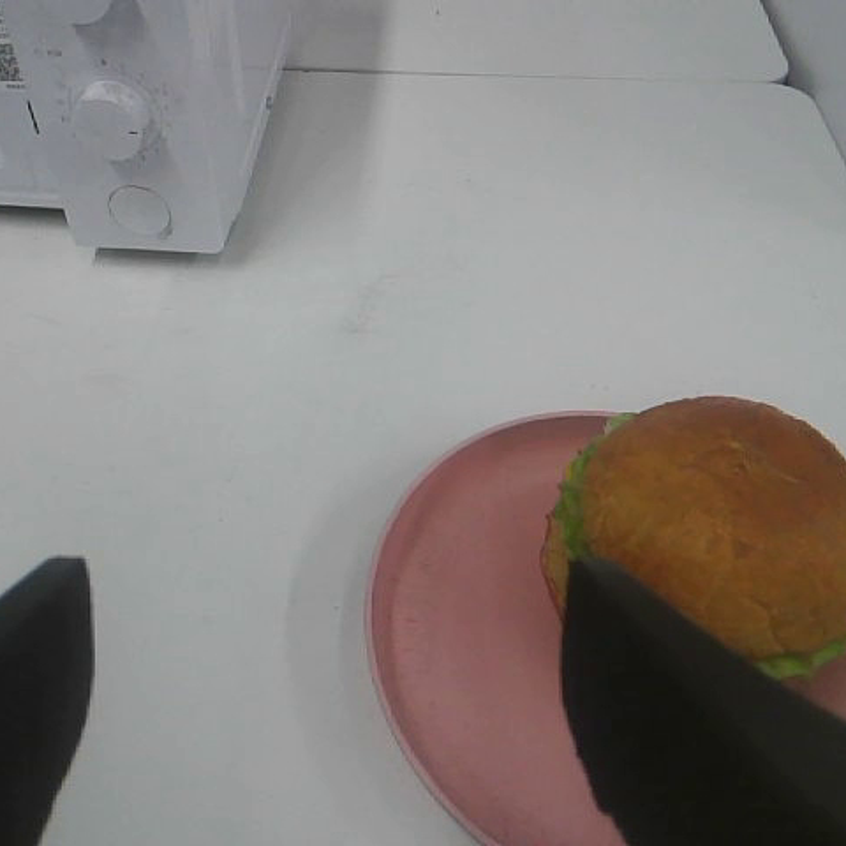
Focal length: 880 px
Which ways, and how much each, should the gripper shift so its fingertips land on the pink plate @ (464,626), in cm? Right by 6.1 cm, down by 15.3 cm, forward by 20.8 cm
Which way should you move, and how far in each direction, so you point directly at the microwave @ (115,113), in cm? Left by 10.0 cm, up by 4.3 cm
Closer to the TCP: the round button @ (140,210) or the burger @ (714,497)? The burger
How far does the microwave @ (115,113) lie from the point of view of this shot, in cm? 44.6 cm
